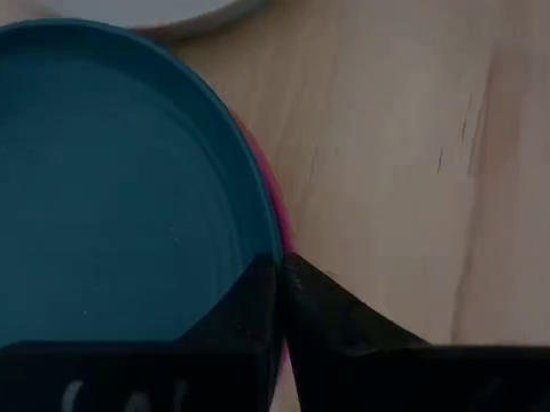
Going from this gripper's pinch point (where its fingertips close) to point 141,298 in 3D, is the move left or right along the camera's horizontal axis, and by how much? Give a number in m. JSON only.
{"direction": "left", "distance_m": 0.052}

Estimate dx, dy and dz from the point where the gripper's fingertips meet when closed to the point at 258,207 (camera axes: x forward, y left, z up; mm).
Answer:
(14, 8, 20)

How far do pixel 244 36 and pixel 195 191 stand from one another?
12.8 cm

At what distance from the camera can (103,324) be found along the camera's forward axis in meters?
0.135

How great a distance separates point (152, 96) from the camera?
0.136 metres

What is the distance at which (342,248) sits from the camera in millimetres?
218

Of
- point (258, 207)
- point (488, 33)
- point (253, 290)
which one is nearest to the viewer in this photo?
point (253, 290)

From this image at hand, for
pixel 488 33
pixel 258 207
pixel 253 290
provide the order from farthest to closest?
pixel 488 33
pixel 258 207
pixel 253 290

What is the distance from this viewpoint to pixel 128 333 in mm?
134

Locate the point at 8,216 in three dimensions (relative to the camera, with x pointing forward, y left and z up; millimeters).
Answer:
(140, 106, -4)

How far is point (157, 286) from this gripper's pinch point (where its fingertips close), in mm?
52

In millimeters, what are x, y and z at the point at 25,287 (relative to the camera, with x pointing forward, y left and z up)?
(138, 98, -32)

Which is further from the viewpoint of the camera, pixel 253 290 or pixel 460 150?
pixel 460 150

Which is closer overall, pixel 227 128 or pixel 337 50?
pixel 227 128

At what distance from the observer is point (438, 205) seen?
0.712 feet

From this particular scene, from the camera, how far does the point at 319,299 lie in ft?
0.250

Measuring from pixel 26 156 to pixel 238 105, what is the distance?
0.117m

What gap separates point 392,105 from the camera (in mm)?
217

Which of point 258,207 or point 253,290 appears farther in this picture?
point 258,207

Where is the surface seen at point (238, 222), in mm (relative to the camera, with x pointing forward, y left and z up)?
(130, 13, -6)

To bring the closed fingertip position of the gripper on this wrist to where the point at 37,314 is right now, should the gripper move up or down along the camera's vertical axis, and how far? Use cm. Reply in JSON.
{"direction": "down", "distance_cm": 2.2}

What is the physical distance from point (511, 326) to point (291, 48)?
7.97 inches

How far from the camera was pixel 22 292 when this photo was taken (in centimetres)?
13.8

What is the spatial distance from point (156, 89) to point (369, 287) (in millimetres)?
157

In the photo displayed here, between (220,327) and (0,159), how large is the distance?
0.134 meters

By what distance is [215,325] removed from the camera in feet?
0.209

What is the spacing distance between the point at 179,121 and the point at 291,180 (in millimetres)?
96
